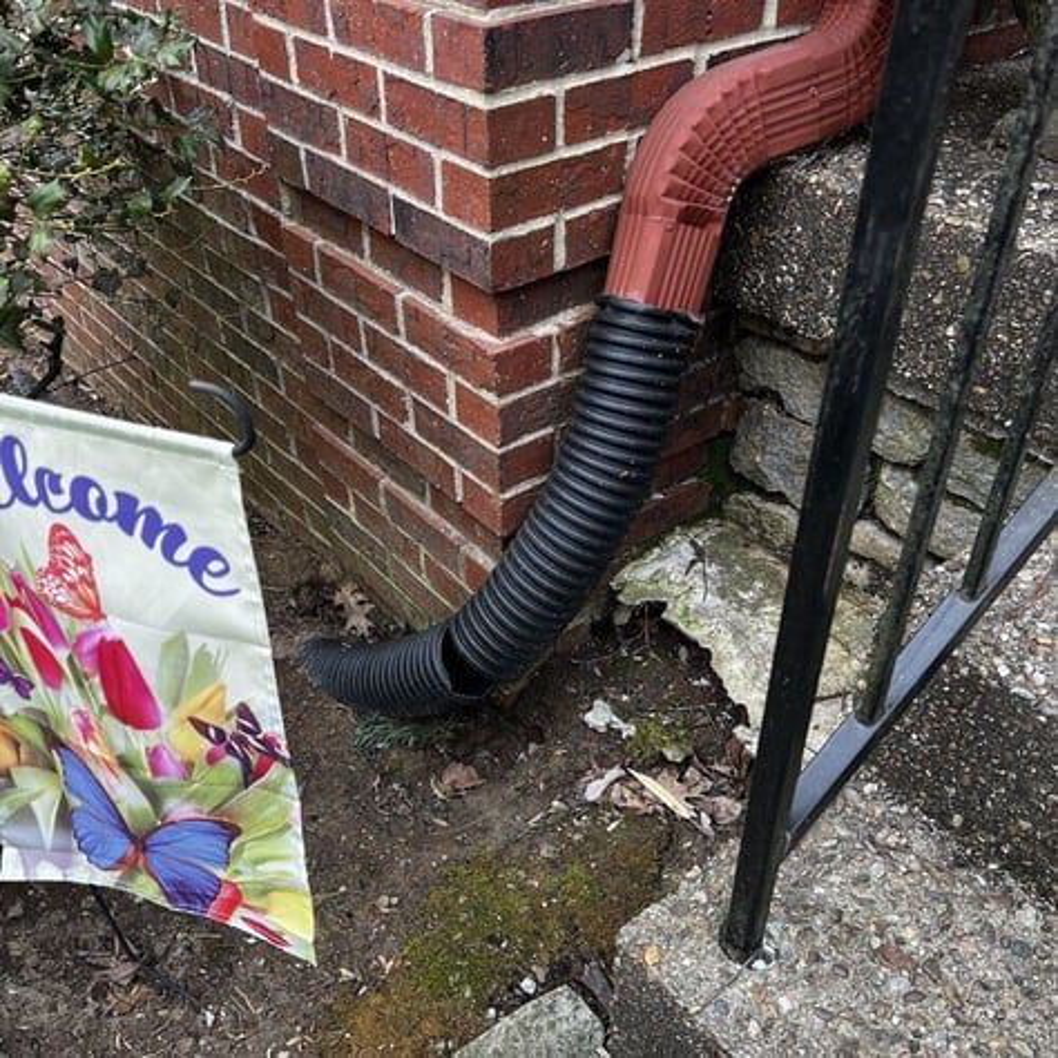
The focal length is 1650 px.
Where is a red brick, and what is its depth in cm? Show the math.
Pixel: (525, 300)
Endpoints: (454, 313), (601, 286)
Size in the image = √((601 − 454)² + (313 − 286)²) = 149 px
Real size ≈ 16.8 cm
Depth = focal length × real size / size in the image = 1650 × 16.8 / 149 = 186.0 cm
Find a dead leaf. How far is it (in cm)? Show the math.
Pixel: (664, 795)
Endpoints: (630, 768), (693, 818)
Size in the image = √((693 − 630)² + (818 − 768)²) = 80 px
Real size ≈ 9.5 cm
Depth = focal length × real size / size in the image = 1650 × 9.5 / 80 = 195.9 cm
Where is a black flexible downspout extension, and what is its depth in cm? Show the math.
Pixel: (543, 539)
Endpoints: (400, 713), (699, 324)
Size in the image = √((699 − 400)² + (713 − 324)²) = 491 px
Real size ≈ 56.3 cm
Depth = focal length × real size / size in the image = 1650 × 56.3 / 491 = 189.2 cm
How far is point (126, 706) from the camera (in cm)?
162.7
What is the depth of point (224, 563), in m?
1.495
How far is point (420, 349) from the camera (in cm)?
196.4
